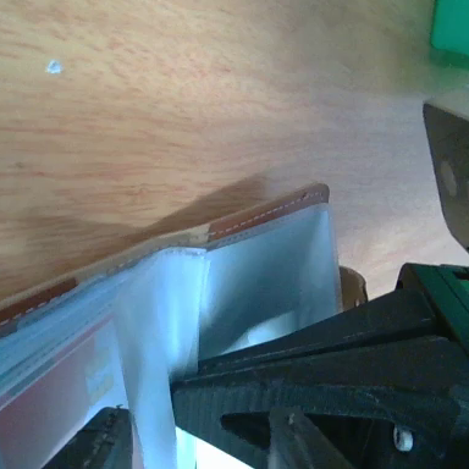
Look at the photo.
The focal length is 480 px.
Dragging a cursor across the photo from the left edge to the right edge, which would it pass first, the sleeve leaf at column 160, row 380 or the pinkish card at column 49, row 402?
The pinkish card
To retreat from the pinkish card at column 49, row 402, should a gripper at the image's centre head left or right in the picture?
Right
